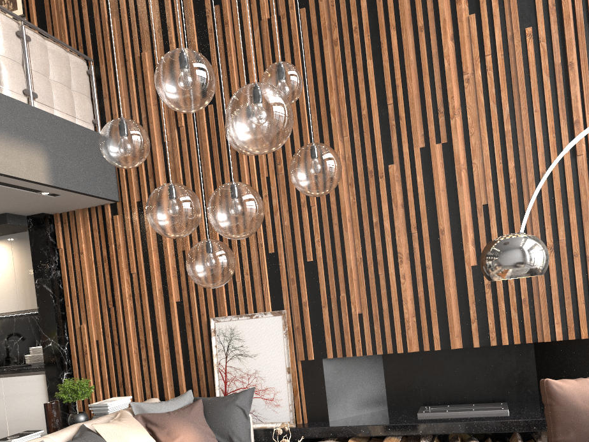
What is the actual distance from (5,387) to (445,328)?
4389 mm

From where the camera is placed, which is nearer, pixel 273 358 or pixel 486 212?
pixel 486 212

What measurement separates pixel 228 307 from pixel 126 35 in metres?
2.69

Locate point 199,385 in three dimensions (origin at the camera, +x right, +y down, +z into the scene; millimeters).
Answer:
(-877, 1500, 4967)

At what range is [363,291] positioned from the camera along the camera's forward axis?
4573 mm

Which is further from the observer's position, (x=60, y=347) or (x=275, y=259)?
(x=60, y=347)

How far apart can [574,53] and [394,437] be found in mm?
3154

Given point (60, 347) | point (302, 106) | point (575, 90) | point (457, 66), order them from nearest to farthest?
point (575, 90) < point (457, 66) < point (302, 106) < point (60, 347)

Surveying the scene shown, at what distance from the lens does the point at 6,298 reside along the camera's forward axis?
583cm

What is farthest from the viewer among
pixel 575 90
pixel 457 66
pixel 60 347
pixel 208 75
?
pixel 60 347

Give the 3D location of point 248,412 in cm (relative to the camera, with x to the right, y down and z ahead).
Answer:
(-37, 154, 435)

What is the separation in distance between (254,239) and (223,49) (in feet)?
5.51

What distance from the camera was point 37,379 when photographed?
5393mm

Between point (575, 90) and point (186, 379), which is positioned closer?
point (575, 90)

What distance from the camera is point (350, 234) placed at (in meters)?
4.68

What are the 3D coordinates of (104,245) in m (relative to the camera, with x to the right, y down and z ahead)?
(-1.82, 0.23, 5.40)

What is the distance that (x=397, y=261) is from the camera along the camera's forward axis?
179 inches

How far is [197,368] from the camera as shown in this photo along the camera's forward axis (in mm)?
4988

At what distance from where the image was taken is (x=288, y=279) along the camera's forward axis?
480 cm

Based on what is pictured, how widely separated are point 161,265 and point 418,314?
7.85 feet

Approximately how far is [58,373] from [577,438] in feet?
14.9

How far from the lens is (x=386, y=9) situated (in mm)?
4801

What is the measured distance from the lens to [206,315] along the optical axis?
16.5 feet
